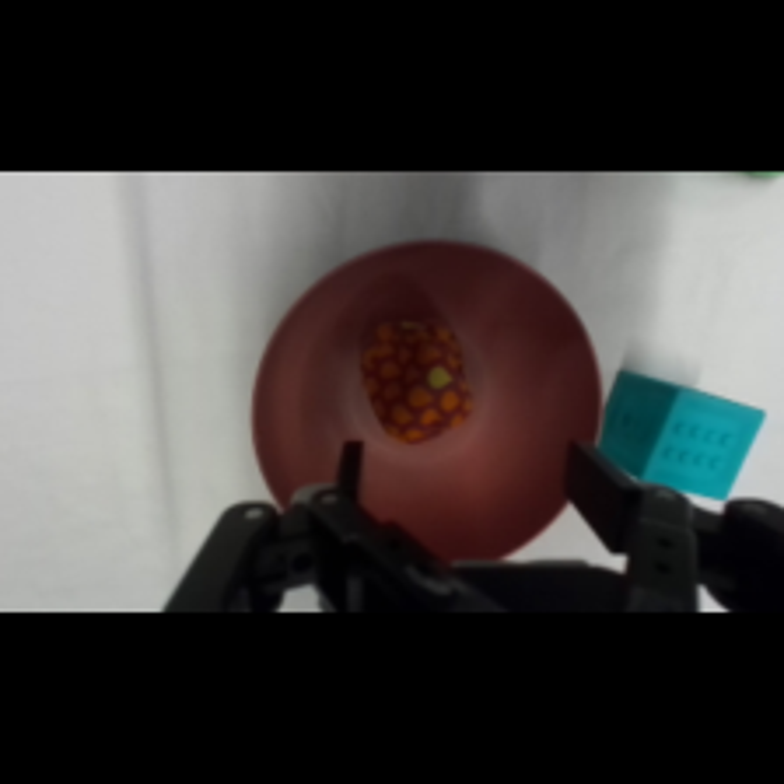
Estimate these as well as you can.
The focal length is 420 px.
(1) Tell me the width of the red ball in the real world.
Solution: 58 mm
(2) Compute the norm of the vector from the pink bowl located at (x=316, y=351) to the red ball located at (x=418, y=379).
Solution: 59 mm
